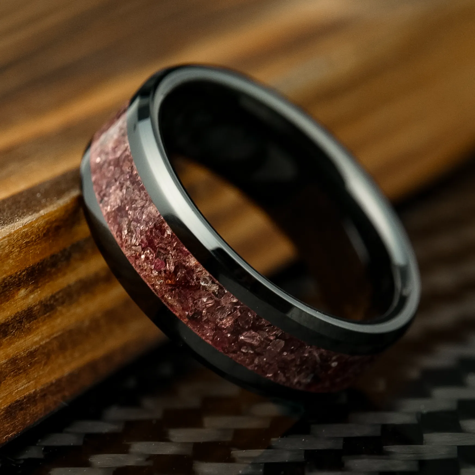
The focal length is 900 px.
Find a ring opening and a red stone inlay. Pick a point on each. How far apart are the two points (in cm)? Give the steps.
Ring opening: pixel (276, 199), depth ≈ 6.6 cm
Red stone inlay: pixel (199, 282), depth ≈ 4.7 cm
Offset across the image ≈ 0.7 cm
Depth offset = 6.6 - 4.7 = 1.9 cm
Distance = √(offset across the image² + depth offset²) = √(0.7² + 1.9²) = 2.0 cm
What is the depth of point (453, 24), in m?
0.072
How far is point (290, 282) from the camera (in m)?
0.067
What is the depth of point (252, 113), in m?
0.062
